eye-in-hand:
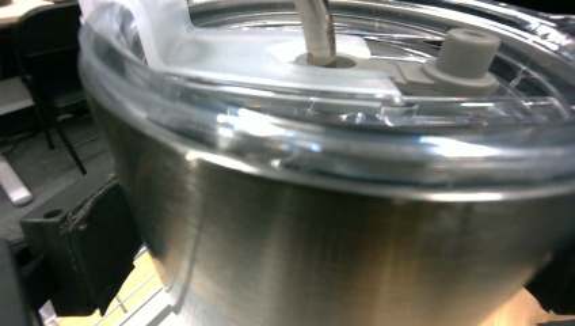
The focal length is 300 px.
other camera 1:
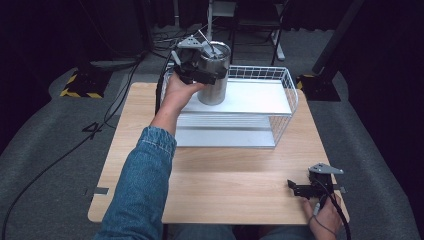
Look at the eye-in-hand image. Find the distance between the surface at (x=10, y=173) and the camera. about 136.8 cm
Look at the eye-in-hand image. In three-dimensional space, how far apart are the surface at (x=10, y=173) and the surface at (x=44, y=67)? about 57.2 cm
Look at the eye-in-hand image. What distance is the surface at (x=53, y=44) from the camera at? about 107.3 cm
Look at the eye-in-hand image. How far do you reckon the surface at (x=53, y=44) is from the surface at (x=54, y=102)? about 22.9 cm
